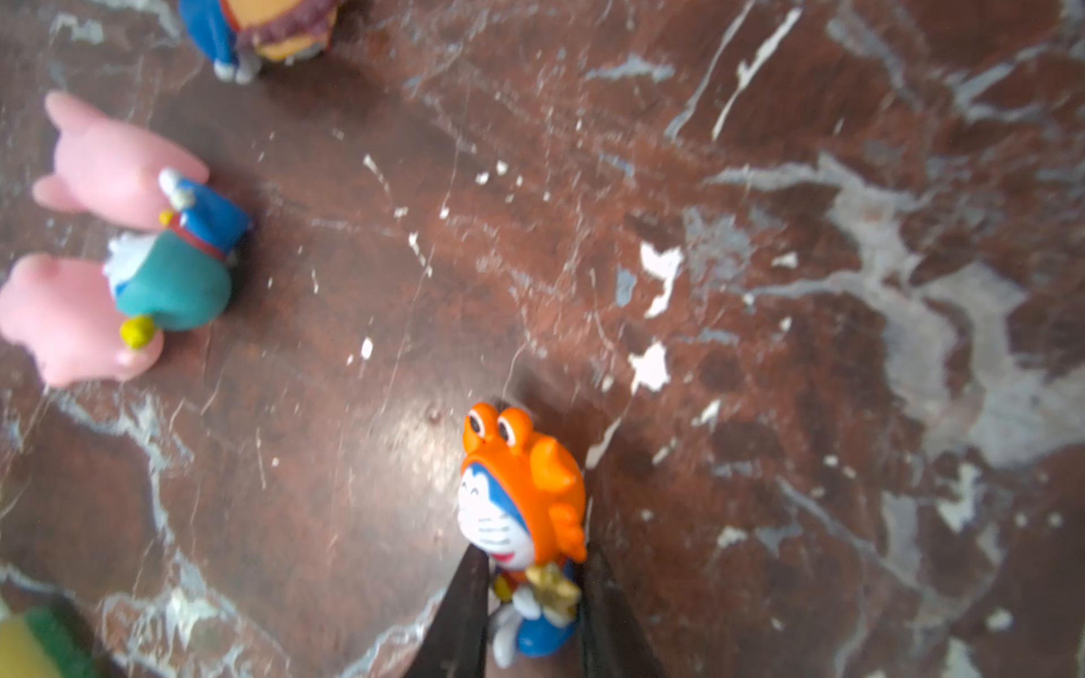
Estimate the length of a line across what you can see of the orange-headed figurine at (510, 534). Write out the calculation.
True size ~ 2.5 cm
Edge pixels: (465, 535), (584, 534)
Size in pixels = sqrt((584 - 465)**2 + (535 - 534)**2) = 119 px
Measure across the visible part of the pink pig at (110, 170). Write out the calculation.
True size ~ 3.0 cm
Edge pixels: (91, 212), (132, 125)
Size in pixels = sqrt((132 - 91)**2 + (212 - 125)**2) = 96 px
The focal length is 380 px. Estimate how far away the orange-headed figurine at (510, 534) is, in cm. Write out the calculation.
Depth = focal length * true size / size in pixels = 380 * 2.5 / 119 = 8.0 cm
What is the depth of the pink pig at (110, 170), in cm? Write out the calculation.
Depth = focal length * true size / size in pixels = 380 * 3.0 / 96 = 11.9 cm
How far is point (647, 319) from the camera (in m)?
0.097
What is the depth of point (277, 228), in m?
0.129
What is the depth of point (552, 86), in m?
0.105
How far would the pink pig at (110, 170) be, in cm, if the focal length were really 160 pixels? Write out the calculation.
Depth = focal length * true size / size in pixels = 160 * 3.0 / 96 = 5.0 cm
